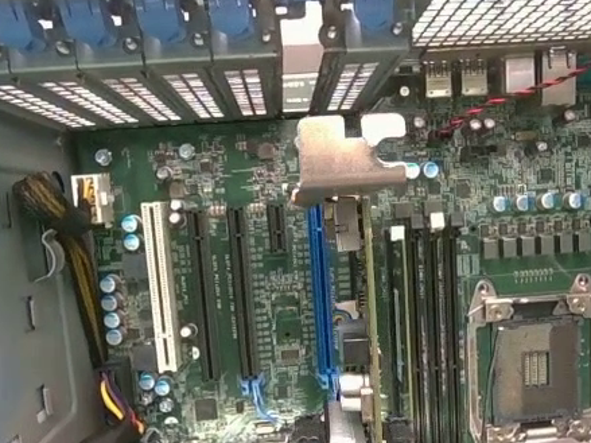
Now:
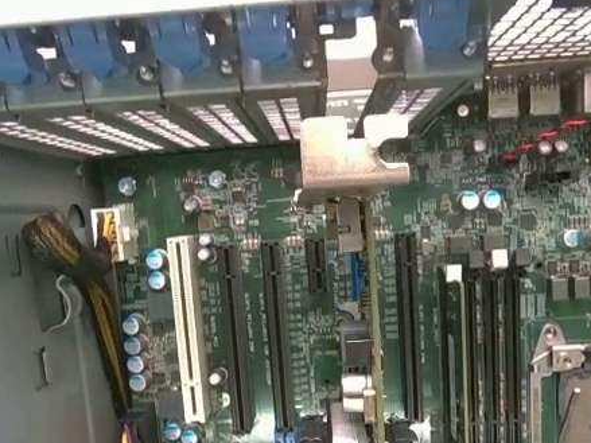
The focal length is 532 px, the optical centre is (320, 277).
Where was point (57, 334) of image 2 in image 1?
[42, 286]
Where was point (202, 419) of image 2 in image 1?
[174, 369]
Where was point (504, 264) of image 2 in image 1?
[440, 225]
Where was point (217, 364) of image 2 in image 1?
[187, 320]
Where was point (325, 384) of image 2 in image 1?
[285, 337]
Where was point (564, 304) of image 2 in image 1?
[495, 263]
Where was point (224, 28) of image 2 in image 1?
[196, 8]
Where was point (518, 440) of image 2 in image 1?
[457, 385]
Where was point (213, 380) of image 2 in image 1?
[184, 333]
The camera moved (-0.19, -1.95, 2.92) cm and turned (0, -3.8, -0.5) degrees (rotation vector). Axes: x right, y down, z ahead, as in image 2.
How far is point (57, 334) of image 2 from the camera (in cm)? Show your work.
Match in image 1: (42, 286)
Lens distortion: small
Corrected for the turn = (42, 286) rotated by (0, 3.8, 0.5) degrees = (85, 284)
Disparity in y = 284 - 334 = -50 px
Pixels from centre = 284 - 277 = 7 px
Depth = (focal length * move down - pixels from centre * move ahead) / disparity = (532 * (-1.95) - 7 * 2.92) / (-50) = (-1037.4 - 20.44) / (-50) = -1057.84 / (-50) = 21.2 cm
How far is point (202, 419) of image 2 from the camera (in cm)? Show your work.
Match in image 1: (174, 369)
Lens distortion: small
Corrected for the turn = (174, 369) rotated by (0, 3.8, 0.5) degrees = (211, 366)
Disparity in y = 366 - 419 = -53 px
Pixels from centre = 366 - 277 = 89 px
Depth = (focal length * move down - pixels from centre * move ahead) / disparity = (532 * (-1.95) - 89 * 2.92) / (-53) = (-1037.4 - 259.88) / (-53) = -1297.28 / (-53) = 24.5 cm
